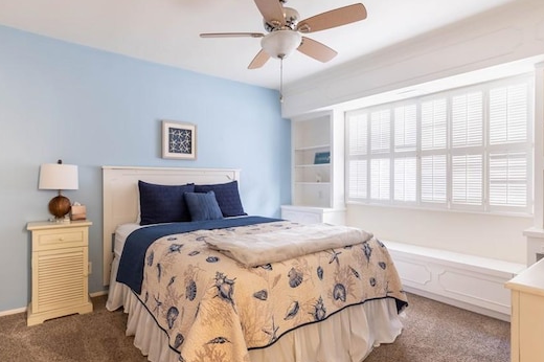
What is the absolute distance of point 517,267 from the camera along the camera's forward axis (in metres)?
2.88

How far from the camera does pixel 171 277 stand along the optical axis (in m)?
1.82

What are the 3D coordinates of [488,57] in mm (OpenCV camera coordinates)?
(1782, -1028, 2765)

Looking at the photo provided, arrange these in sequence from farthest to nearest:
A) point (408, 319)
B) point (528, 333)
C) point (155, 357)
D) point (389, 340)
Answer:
point (408, 319) > point (389, 340) > point (155, 357) > point (528, 333)

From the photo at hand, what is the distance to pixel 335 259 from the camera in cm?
207

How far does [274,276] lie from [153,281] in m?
0.85

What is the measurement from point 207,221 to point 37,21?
223 cm

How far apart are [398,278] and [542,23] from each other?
85.4 inches

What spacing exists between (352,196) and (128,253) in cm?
304

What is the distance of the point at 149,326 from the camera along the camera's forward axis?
2001 mm

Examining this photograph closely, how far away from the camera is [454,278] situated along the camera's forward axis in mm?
2992

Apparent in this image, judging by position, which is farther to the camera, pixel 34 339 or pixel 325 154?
pixel 325 154

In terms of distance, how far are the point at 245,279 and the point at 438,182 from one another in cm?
282

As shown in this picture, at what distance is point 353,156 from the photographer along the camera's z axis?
4434mm

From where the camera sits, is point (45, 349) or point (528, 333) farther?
point (45, 349)

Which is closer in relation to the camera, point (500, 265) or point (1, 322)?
point (1, 322)

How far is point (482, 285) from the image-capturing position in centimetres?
282

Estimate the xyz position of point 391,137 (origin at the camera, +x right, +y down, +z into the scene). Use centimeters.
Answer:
(147, -54, 402)

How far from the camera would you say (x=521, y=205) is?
119 inches

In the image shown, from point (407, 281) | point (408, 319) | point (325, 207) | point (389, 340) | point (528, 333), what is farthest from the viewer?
point (325, 207)

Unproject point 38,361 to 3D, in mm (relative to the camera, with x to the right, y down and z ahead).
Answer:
(-1482, 1143, 1859)

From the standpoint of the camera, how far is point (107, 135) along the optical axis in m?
3.09

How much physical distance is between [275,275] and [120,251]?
5.57 feet
